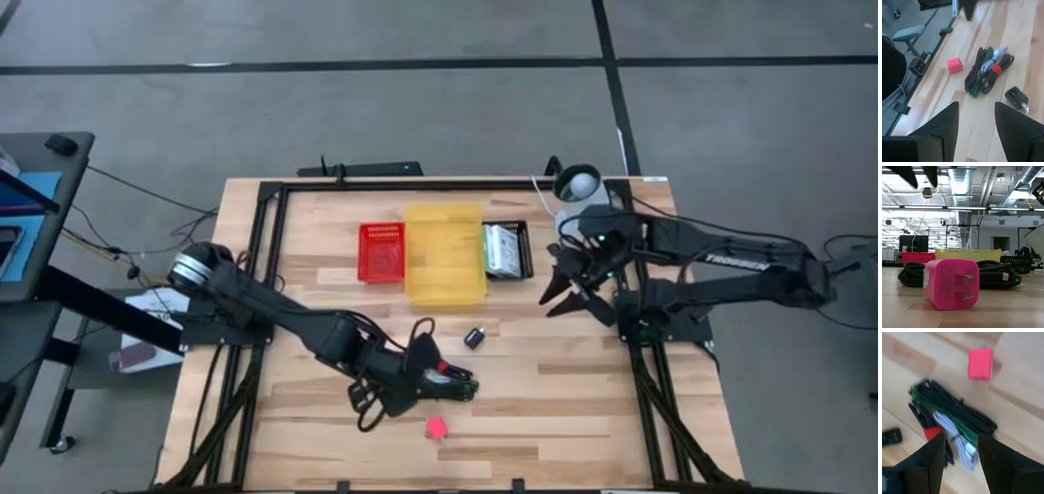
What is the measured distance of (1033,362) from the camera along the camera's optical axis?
22.4cm

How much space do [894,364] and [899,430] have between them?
13.3 cm

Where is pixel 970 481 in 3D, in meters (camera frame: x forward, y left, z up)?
(0.250, -0.012, -0.117)

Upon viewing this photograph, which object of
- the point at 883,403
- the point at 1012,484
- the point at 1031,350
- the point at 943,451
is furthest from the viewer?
the point at 883,403

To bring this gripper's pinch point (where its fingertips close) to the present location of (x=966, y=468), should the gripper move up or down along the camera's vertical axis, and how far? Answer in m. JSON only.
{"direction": "down", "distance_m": 0.069}

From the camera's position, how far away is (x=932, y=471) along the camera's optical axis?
0.06 m

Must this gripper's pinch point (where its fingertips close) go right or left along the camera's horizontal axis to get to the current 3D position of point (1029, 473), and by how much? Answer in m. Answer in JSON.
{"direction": "right", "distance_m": 0.023}

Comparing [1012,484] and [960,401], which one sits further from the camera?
[960,401]

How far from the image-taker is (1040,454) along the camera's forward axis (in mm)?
224

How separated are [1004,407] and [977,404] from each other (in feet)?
0.14

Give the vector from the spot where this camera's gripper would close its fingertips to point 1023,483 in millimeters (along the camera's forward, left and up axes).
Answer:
(-56, -22, -5)

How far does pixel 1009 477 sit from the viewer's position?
0.208 ft

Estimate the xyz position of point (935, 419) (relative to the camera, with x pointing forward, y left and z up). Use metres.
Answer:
(0.234, 0.045, -0.010)

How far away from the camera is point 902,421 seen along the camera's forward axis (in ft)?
0.92

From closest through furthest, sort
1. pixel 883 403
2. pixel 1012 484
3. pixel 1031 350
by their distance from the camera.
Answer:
pixel 1012 484, pixel 1031 350, pixel 883 403

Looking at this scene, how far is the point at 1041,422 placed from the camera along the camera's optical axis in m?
0.22

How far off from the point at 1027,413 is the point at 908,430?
0.21m

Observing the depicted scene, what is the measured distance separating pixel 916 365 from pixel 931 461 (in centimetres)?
24.6

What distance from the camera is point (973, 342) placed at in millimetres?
244

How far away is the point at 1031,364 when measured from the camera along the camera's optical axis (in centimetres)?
22.5

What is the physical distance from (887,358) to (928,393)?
0.13m

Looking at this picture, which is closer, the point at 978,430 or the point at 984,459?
the point at 984,459

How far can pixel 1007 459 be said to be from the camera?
0.225ft

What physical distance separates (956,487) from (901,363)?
255 mm

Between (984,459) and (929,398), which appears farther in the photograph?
(929,398)

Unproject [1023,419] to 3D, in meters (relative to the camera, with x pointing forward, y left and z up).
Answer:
(0.229, -0.090, -0.009)

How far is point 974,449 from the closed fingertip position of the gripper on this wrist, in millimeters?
127
